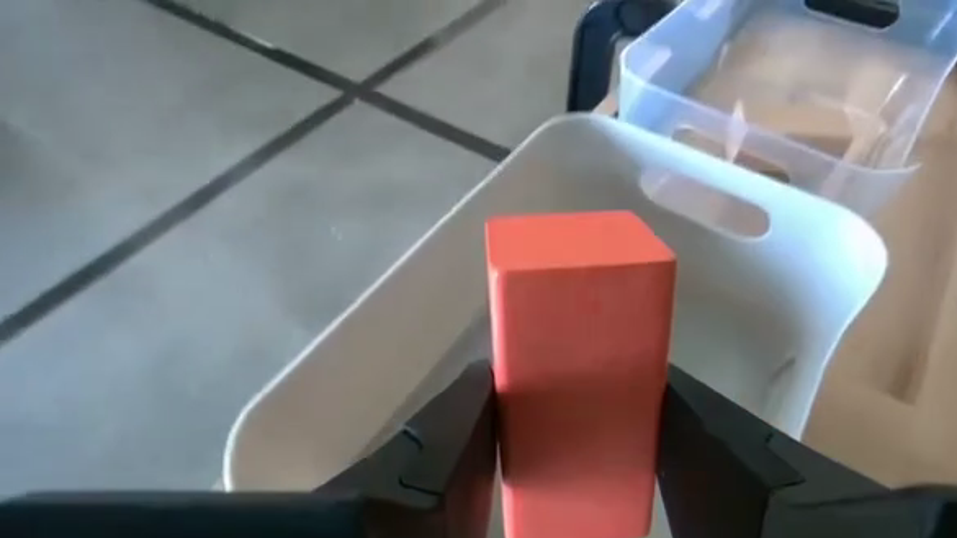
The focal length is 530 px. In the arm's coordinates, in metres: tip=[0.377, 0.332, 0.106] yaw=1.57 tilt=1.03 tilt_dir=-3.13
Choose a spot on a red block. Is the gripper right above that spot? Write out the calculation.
Red block: pixel (581, 368)
Going straight down, the gripper lands at: (576, 391)
Offset right in the picture ≈ -0.001 m
Offset up in the picture ≈ -0.007 m (measured in the arm's xy plane; from this camera angle, the point appears above the landing spot)
Picture right, in the arm's axes = (cos(yaw), sin(yaw)) = (cos(1.57), sin(1.57)) = (0.001, 1.000)
Picture up, in the arm's axes = (-sin(yaw), cos(yaw)) = (-1.000, 0.001)
Move = offset right × picture right + offset up × picture up = -0.001 × (0.001, 1.000) + (-0.007) × (-1.000, 0.001) = (0.007, -0.001) m
Goal = tip + move = (0.377, 0.332) + (0.007, -0.001) = (0.384, 0.331) m
Length of the move = √(0.007² + (-0.001)²) = 0.007 m
Lined up (within 0.02 m)? 0.007 < 0.02, so yes
